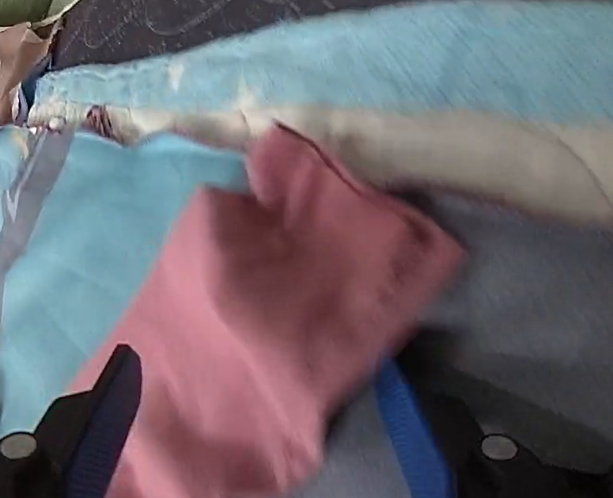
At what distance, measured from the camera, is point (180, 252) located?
0.487ft

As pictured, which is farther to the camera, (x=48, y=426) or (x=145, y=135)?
(x=145, y=135)

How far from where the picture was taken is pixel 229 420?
0.419 feet

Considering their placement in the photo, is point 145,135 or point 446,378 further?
point 145,135

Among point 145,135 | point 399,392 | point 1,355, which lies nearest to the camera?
point 399,392

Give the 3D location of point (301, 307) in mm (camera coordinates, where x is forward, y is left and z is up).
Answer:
(120, 1, -14)

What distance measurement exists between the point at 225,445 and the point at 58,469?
6.5 centimetres

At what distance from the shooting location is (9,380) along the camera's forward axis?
264mm

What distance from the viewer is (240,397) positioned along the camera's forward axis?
0.126m

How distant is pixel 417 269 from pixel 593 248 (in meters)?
0.041

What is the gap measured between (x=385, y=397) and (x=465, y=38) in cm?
9.9

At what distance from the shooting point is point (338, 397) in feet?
0.356

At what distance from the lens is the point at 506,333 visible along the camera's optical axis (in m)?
0.095

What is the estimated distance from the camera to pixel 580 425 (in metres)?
0.080

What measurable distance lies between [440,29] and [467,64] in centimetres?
1.8

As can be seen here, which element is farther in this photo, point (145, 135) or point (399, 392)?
point (145, 135)

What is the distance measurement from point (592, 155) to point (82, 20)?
541mm

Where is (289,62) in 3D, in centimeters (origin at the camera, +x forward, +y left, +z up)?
(18.2, 0.6, 7.3)

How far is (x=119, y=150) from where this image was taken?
0.902ft

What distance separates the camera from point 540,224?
9.7 cm

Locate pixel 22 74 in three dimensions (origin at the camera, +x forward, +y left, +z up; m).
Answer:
(0.590, 0.410, 0.254)

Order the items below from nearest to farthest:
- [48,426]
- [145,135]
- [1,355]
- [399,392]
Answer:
[48,426]
[399,392]
[145,135]
[1,355]

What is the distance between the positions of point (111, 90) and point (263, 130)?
0.196 m
